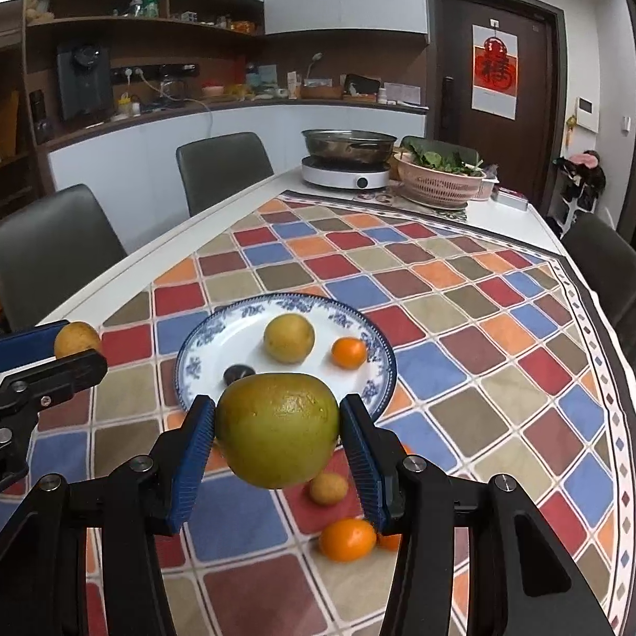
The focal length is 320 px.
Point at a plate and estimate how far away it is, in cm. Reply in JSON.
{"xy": [230, 336], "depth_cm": 35.9}
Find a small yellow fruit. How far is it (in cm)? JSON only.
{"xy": [76, 336], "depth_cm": 13.4}
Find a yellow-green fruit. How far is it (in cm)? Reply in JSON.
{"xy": [276, 424], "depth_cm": 10.2}
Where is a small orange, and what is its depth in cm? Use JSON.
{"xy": [346, 540], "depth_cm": 16.8}
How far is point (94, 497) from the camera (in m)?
0.066
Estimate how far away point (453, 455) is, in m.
0.233
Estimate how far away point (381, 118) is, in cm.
159.3
